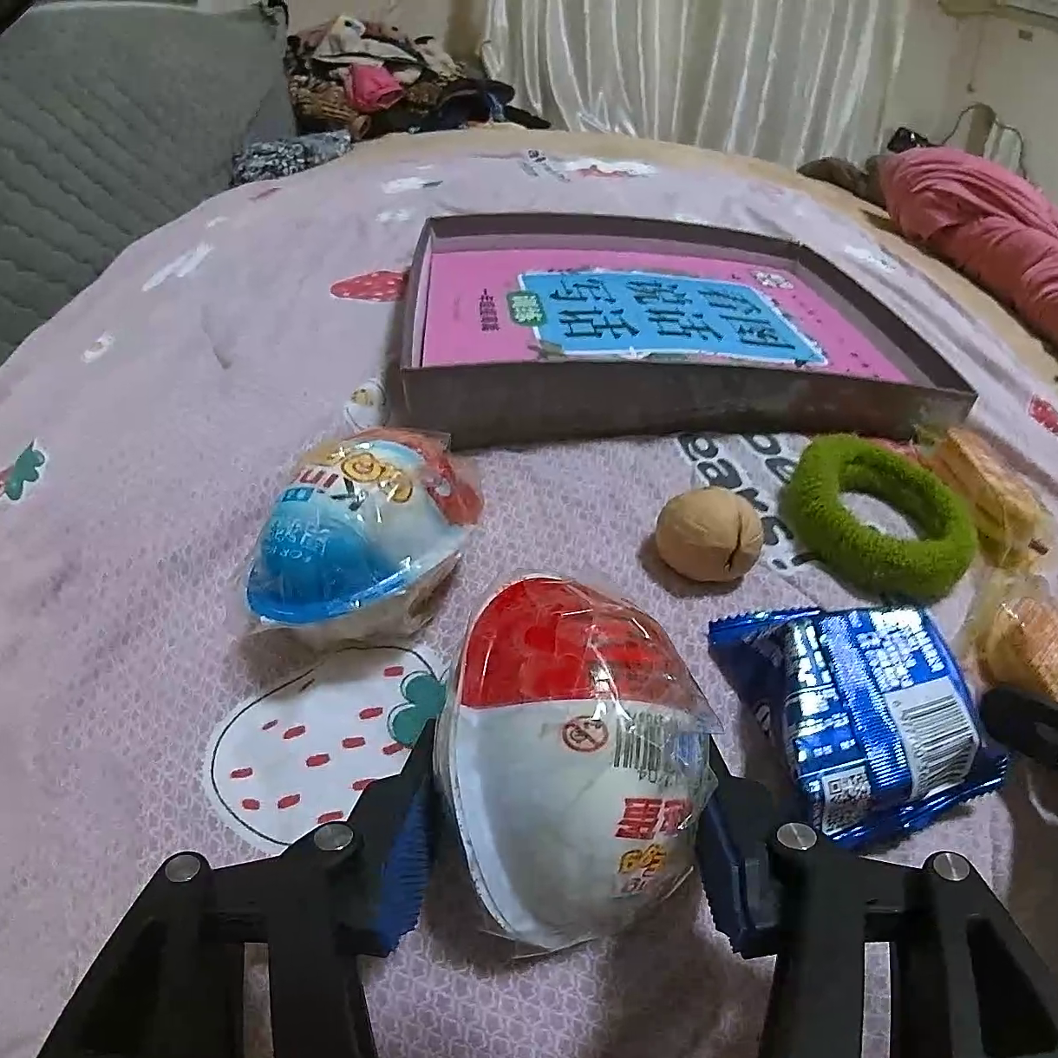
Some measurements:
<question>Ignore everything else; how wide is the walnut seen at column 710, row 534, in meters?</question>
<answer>0.034</answer>
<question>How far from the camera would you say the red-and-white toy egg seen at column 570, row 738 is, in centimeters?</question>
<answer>8.0</answer>
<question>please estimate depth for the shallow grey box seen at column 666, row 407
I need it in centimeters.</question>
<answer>21.0</answer>
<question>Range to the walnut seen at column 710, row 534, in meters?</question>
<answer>0.151</answer>
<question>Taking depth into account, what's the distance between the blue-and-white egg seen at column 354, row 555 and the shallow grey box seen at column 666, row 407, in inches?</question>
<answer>5.8</answer>
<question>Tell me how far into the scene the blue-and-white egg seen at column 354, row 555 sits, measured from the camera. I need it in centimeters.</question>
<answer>11.4</answer>
